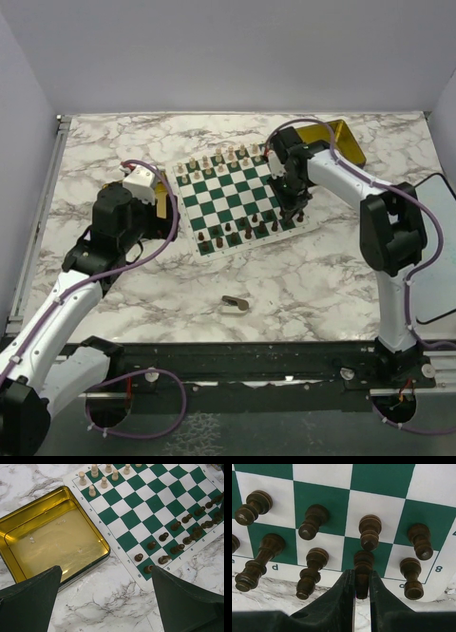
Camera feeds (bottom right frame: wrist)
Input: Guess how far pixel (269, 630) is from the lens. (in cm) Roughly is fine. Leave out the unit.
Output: 3
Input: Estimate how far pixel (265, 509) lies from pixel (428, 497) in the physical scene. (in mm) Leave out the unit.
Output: 108
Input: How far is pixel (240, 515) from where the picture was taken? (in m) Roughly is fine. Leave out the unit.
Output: 0.13
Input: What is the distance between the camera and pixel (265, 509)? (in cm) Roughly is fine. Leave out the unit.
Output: 15
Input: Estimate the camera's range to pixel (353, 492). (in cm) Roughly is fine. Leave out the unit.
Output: 14
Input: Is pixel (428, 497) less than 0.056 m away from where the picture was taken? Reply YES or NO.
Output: NO
